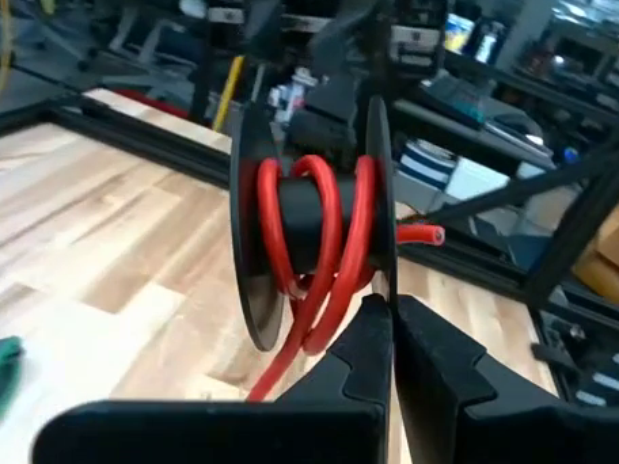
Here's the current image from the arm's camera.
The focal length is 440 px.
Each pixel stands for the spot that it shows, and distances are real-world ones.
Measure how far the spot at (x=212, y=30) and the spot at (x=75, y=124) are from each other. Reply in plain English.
They're about 0.386 metres apart.
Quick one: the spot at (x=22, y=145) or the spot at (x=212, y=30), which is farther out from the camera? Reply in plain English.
The spot at (x=22, y=145) is the more distant one.
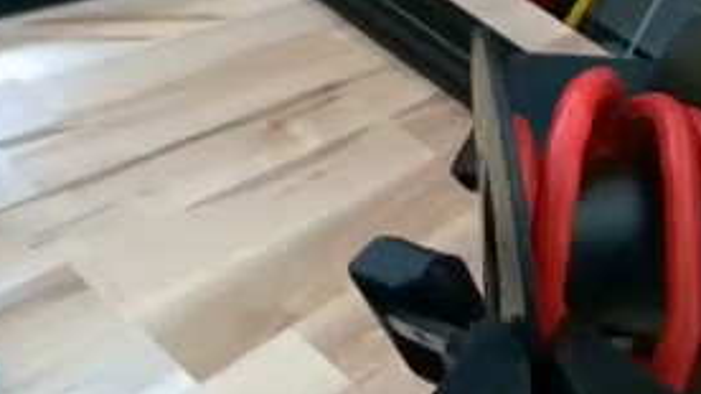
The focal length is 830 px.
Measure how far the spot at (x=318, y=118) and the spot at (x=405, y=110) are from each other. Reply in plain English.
They're about 0.061 metres apart.
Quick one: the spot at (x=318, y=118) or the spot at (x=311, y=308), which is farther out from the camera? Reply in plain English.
The spot at (x=318, y=118) is the more distant one.
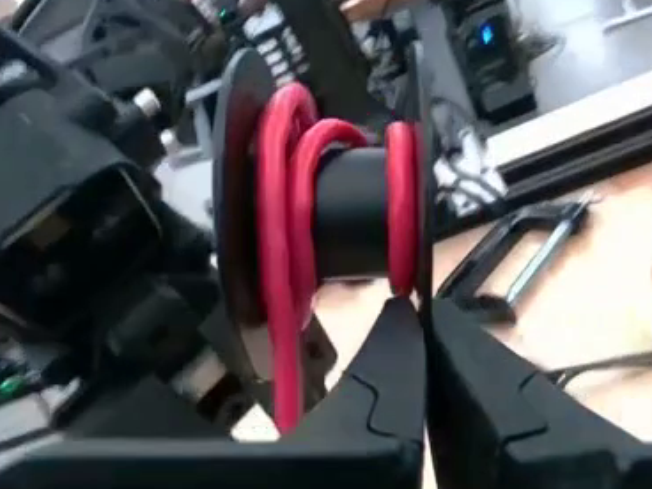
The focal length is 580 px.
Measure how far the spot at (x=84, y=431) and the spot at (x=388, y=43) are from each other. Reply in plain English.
They're about 2.369 metres apart.
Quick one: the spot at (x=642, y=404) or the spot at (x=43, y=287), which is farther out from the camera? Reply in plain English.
The spot at (x=642, y=404) is the more distant one.
